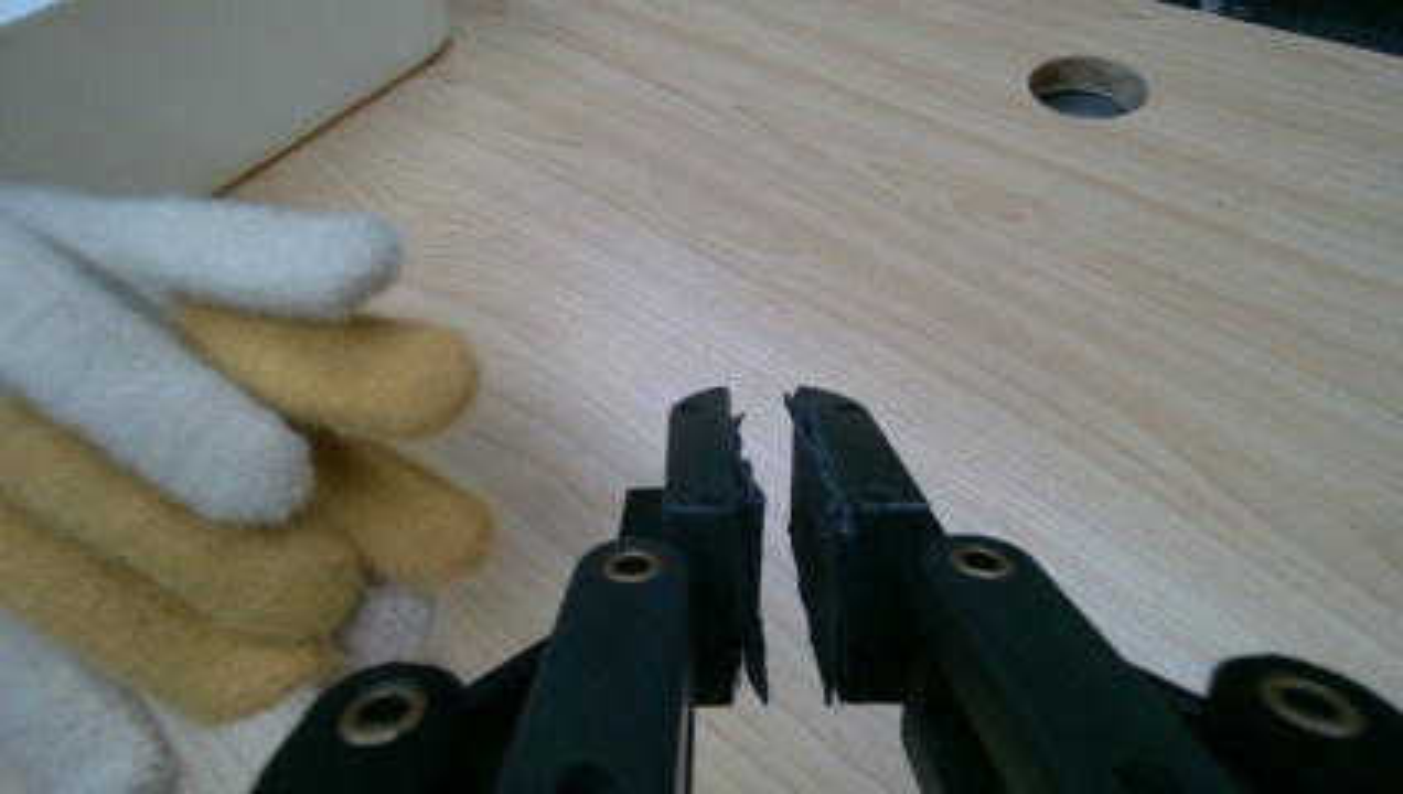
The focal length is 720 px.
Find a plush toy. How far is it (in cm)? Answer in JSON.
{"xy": [216, 517], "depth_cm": 12.6}
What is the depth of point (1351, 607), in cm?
18.6
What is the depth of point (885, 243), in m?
0.276
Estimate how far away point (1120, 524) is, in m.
0.204
